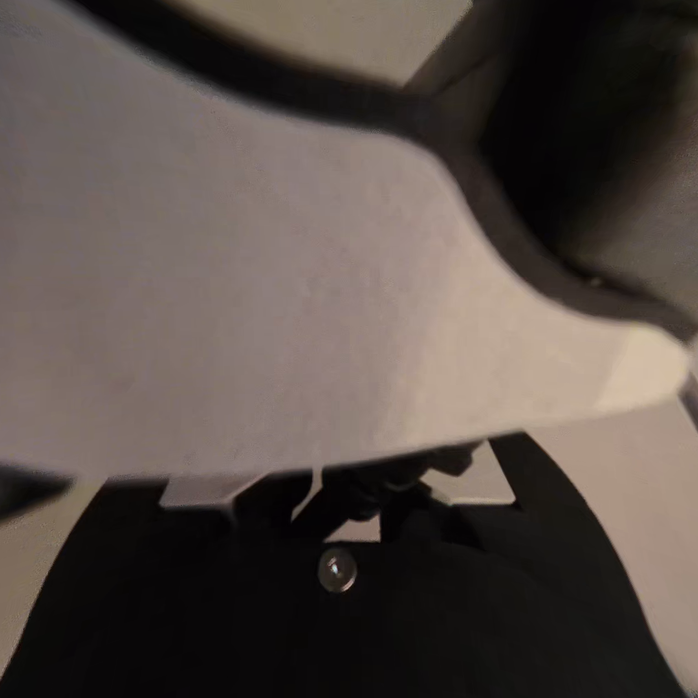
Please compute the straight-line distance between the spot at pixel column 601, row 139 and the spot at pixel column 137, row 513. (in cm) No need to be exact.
8 centimetres.
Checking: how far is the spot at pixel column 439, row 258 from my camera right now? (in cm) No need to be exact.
2 centimetres.
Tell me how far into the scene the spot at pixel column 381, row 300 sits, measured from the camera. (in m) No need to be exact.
0.02 metres.
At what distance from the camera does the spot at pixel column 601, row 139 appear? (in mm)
19 millimetres.
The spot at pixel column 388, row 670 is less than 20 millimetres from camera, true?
No.
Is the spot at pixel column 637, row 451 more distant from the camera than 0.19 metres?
Yes.
